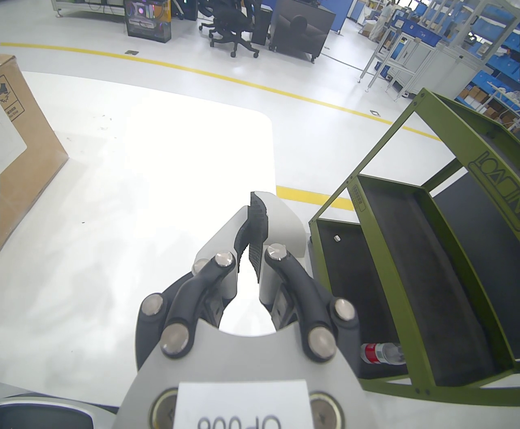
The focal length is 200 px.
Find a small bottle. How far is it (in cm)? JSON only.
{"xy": [382, 353], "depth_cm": 62.6}
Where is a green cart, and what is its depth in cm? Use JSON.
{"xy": [406, 244], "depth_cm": 63.0}
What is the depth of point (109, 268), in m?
0.26
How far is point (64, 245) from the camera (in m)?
0.26
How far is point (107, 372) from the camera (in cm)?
19.6
